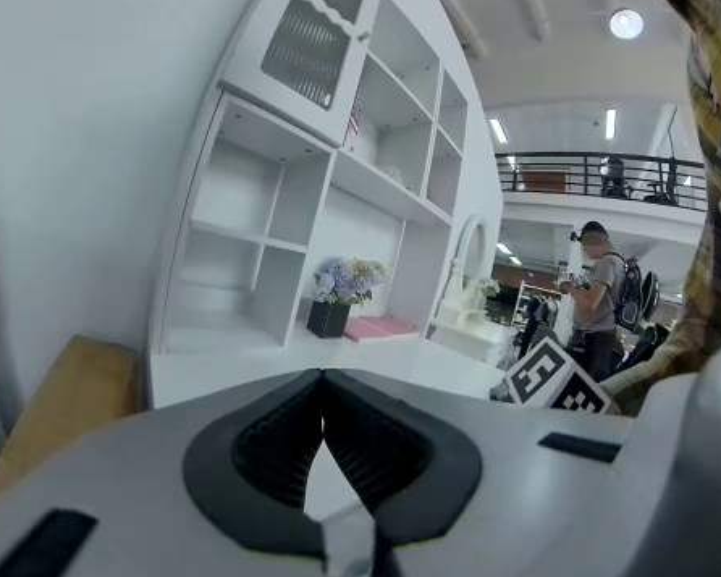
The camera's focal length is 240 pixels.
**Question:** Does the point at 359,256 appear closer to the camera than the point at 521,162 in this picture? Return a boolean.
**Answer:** true

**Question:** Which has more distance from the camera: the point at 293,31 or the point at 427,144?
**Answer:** the point at 427,144

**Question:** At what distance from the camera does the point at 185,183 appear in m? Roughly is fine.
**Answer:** 0.31 metres

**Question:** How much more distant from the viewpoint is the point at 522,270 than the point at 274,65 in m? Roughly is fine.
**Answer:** 5.35 metres

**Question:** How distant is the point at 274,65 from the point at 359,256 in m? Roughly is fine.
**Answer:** 0.75 metres

